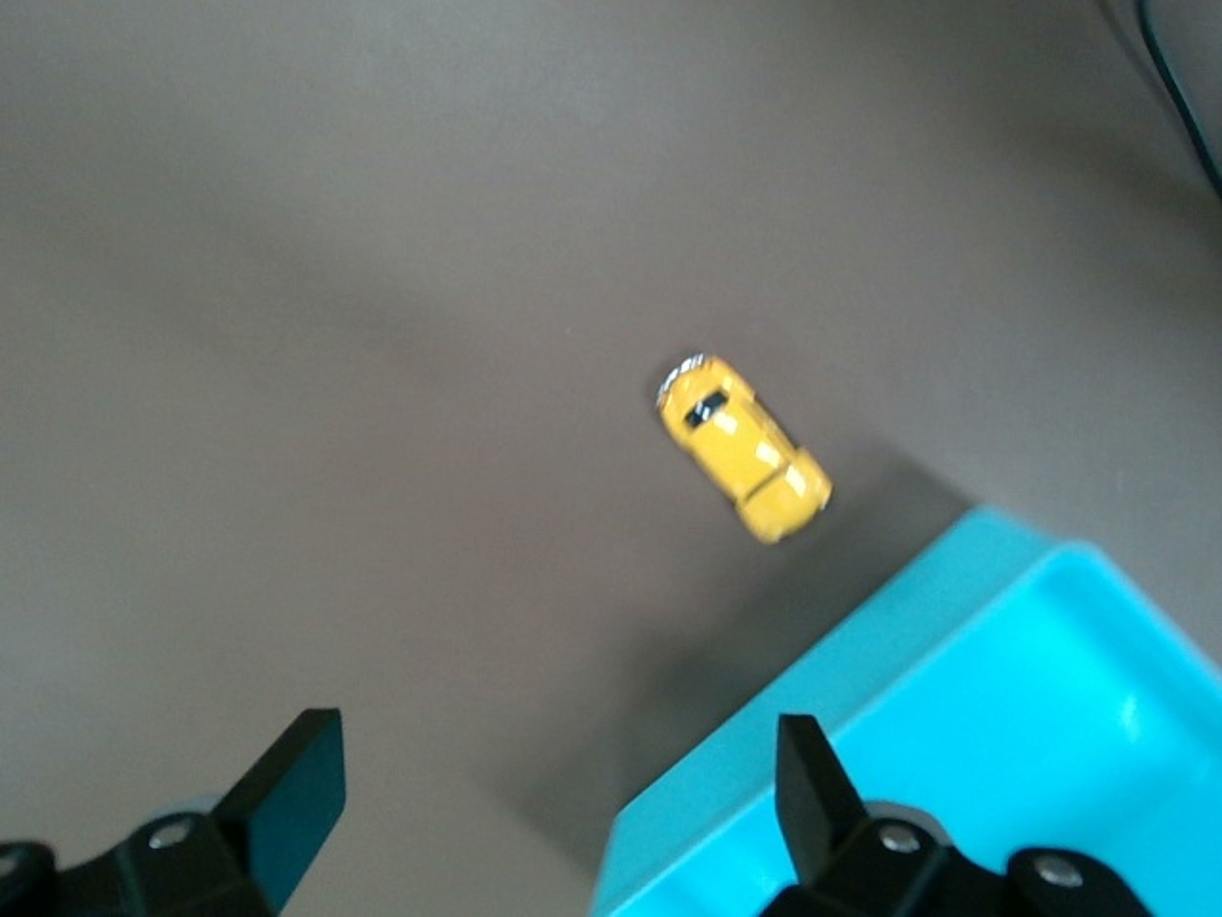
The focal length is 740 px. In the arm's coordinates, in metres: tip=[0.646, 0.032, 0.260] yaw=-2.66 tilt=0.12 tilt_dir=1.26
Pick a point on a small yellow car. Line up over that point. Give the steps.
Small yellow car: pixel (774, 482)
Where the gripper would land: (632, 472)
Offset right in the picture ≈ 0.077 m
Offset up in the picture ≈ 0.000 m
Picture right, in the arm's axes = (cos(yaw), sin(yaw)) = (cos(-2.66), sin(-2.66)) = (-0.886, -0.463)
Picture up, in the arm's axes = (-sin(yaw), cos(yaw)) = (0.463, -0.886)
Move = offset right * picture right + offset up * picture up = 0.077 * (-0.886, -0.463) + 0.000 * (0.463, -0.886) = (-0.068, -0.036) m
Target = tip + move = (0.646, 0.032) + (-0.068, -0.036) = (0.578, -0.004) m
Length of the move = sqrt((-0.068)^2 + (-0.036)^2) = 0.077 m
Lined up already (within 0.02 m)? 0.077 >= 0.02, so no
